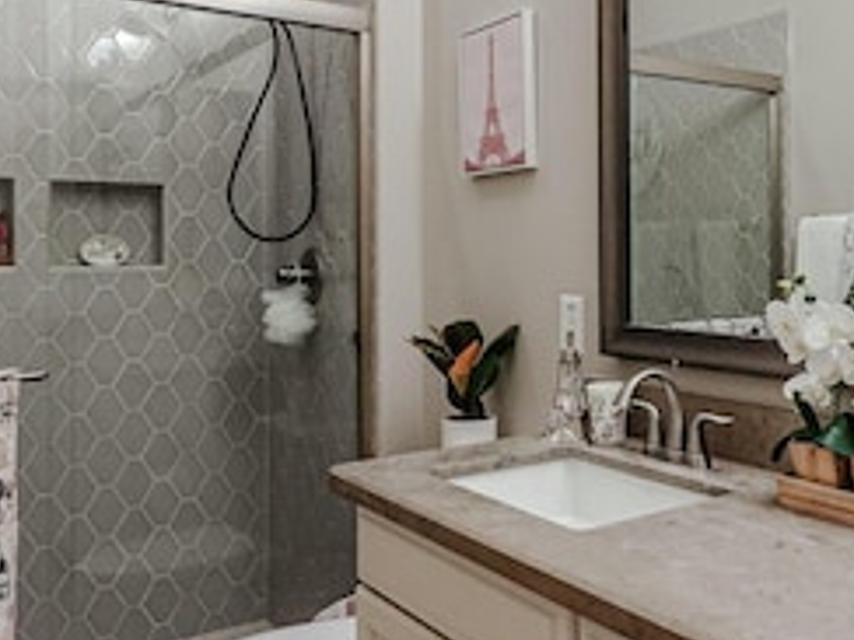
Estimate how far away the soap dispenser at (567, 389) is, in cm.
180.0
